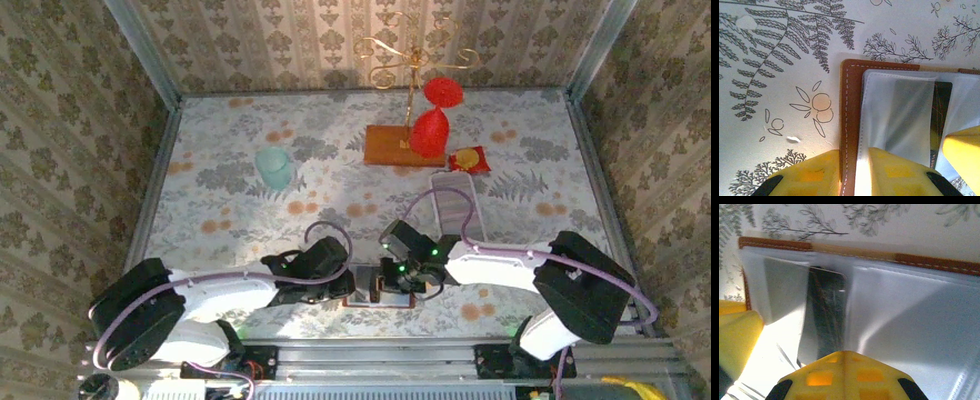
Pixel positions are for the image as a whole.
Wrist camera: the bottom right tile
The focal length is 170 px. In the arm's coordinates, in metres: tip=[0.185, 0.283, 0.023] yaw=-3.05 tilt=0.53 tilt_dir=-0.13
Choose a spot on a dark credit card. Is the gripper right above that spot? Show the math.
Dark credit card: pixel (828, 305)
Going straight down, the gripper lands at: (853, 348)
Error right in the image ~ -0.015 m
Error up in the image ~ 0.026 m
Image right, in the arm's axes = (cos(yaw), sin(yaw)) = (cos(-3.05), sin(-3.05)) = (-0.996, -0.091)
Image up, in the arm's axes = (-sin(yaw), cos(yaw)) = (0.091, -0.996)
Move = error right * image right + error up * image up = -0.015 * (-0.996, -0.091) + 0.026 * (0.091, -0.996) = (0.017, -0.025) m
New position = tip + move = (0.185, 0.283) + (0.017, -0.025) = (0.202, 0.258) m
Length of the move = sqrt(0.017**2 + (-0.025)**2) = 0.030 m
Lined up (within 0.02 m)? 0.030 >= 0.02, so no
